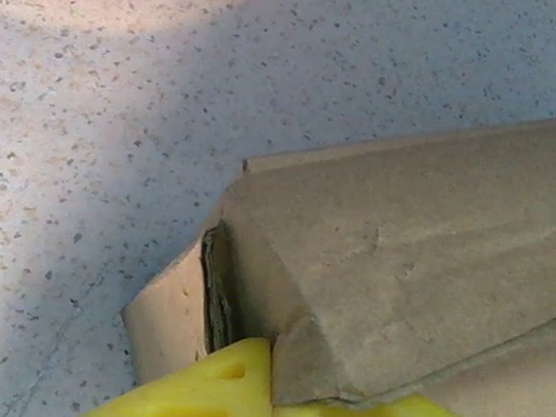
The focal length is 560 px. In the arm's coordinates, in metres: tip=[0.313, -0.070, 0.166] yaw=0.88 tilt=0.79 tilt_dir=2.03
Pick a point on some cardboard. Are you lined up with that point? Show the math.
Cardboard: at (526, 276)
Spot straight below the gripper: (149, 338)
Error right in the picture ≈ 0.037 m
Error up in the picture ≈ 0.016 m
Picture right, in the arm's axes = (cos(yaw), sin(yaw)) = (cos(0.88), sin(0.88)) = (0.637, 0.771)
Picture up, in the arm's axes = (-sin(yaw), cos(yaw)) = (-0.771, 0.637)
Move = error right · picture right + error up · picture up = 0.037 · (0.637, 0.771) + 0.016 · (-0.771, 0.637) = (0.011, 0.039) m
Goal = tip + move = (0.313, -0.070) + (0.011, 0.039) = (0.324, -0.031) m
Length of the move = √(0.011² + 0.039²) = 0.041 m
Lined up (within 0.02 m)? 0.041 ≥ 0.02, so no
